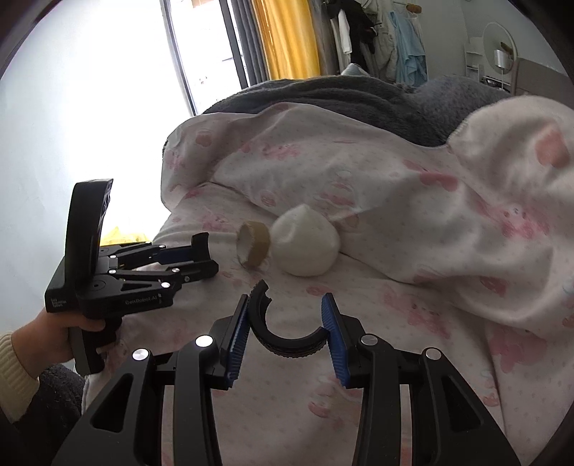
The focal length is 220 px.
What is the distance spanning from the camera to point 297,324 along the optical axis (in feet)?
0.563

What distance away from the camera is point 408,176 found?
16.4cm

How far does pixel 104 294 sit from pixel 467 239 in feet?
0.879

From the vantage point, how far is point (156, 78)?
50.03 inches

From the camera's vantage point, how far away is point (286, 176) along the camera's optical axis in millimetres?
249

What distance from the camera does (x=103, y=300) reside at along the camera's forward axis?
0.370ft

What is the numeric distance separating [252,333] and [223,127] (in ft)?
0.992

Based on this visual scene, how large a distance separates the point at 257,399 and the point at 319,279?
125mm

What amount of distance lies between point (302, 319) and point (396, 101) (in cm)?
32.5

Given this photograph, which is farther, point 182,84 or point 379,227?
point 182,84

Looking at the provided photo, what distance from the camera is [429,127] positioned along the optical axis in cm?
20.7

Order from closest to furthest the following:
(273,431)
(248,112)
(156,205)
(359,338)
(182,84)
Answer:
1. (359,338)
2. (273,431)
3. (248,112)
4. (156,205)
5. (182,84)

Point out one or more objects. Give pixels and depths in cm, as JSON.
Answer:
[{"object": "grey fleece blanket", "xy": [323, 97], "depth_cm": 29.0}]

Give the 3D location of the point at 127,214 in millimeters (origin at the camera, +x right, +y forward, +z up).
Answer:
(-1018, 1141, 172)

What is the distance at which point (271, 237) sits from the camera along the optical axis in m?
0.211

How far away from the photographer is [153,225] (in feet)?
4.066

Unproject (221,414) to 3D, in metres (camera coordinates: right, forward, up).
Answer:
(-0.046, 0.117, -0.124)

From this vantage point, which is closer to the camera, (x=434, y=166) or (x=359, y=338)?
(x=359, y=338)
